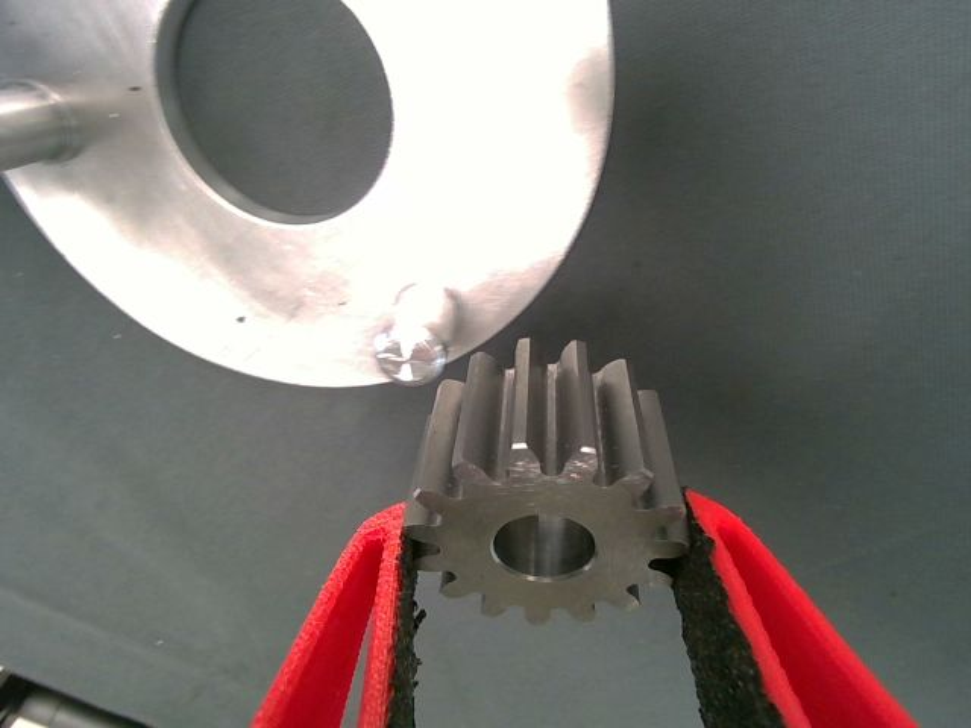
The real width of the toothed steel gear is roughly 0.037 metres.
